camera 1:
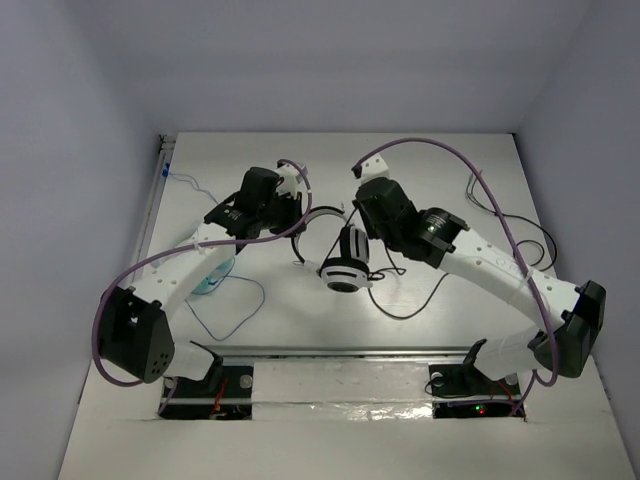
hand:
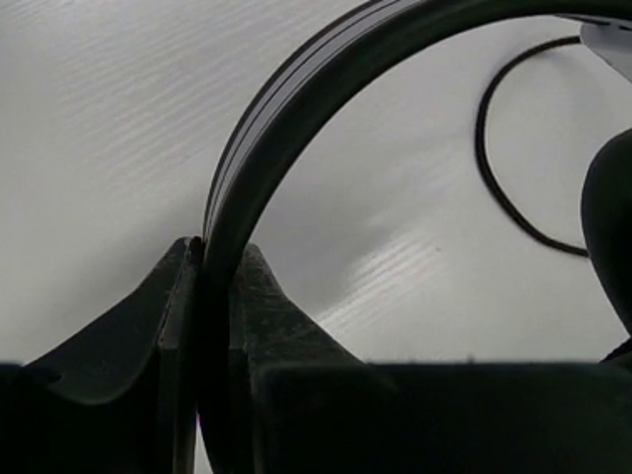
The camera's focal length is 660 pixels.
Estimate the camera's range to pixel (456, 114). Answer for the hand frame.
34.8 centimeters.
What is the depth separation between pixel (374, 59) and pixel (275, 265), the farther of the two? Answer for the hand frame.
20.5 centimeters.
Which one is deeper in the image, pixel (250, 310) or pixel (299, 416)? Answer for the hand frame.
Pixel (250, 310).
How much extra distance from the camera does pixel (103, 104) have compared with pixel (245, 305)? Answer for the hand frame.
17.5 centimeters.
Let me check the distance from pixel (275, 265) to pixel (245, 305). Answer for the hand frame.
21.8 centimeters.
